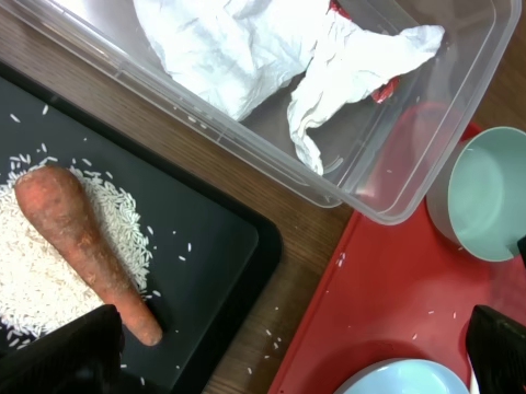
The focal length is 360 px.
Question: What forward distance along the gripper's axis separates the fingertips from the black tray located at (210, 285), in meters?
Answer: 0.157 m

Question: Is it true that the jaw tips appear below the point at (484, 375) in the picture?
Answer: no

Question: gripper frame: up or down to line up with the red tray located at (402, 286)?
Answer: down

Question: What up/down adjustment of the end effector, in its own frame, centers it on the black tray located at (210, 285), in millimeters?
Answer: 118 mm down

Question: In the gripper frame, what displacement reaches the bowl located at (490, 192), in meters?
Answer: 0.198 m right, 0.082 m down and 0.259 m forward

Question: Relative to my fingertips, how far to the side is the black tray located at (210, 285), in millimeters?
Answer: 70 mm left

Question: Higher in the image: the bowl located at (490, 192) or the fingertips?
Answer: the bowl located at (490, 192)

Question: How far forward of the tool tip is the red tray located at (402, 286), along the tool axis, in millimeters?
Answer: 199 mm

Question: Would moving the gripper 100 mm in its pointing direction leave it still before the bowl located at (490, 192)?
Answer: yes

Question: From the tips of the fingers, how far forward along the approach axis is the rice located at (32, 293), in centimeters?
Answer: 12.1 cm

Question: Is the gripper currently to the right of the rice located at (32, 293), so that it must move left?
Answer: yes

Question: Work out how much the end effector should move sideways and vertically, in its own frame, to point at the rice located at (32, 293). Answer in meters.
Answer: 0.186 m left and 0.097 m down

